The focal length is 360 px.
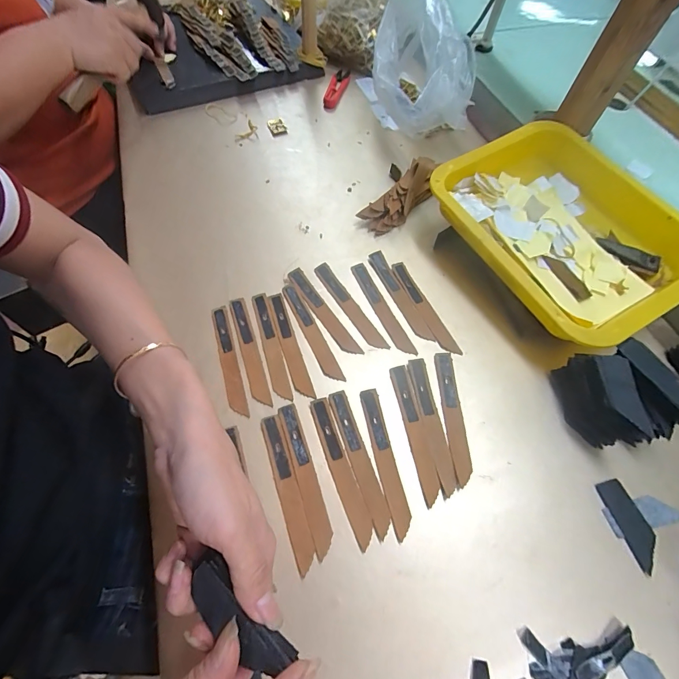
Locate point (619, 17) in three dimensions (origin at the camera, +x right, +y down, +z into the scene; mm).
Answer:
(288, -332, 376)

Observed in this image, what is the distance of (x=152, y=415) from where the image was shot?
231 millimetres

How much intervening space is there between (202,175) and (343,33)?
347 millimetres

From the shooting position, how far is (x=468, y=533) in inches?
11.72

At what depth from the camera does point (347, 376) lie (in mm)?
357

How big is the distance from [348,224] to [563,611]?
16.49 inches

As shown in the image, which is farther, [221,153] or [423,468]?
[221,153]

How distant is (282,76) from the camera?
578mm

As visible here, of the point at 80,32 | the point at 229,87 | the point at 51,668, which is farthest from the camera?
the point at 229,87

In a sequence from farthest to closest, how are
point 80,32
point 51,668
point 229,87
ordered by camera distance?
point 229,87
point 80,32
point 51,668

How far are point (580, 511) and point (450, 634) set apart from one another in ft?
0.478

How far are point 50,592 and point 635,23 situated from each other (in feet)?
2.392

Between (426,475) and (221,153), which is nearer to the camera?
(426,475)

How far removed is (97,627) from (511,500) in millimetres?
358

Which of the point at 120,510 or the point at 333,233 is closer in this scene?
the point at 120,510

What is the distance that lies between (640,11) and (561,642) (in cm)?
56.6

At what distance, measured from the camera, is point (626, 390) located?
30.5cm

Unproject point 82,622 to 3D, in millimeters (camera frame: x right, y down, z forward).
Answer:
(-200, 219, 277)

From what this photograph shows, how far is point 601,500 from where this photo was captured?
0.315 m

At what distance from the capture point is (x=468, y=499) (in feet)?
1.016

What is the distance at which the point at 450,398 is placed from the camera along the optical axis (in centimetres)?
35.1

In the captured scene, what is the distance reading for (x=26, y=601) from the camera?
251 millimetres

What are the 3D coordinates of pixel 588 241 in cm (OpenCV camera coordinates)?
(27.2, -10.8, 40.4)
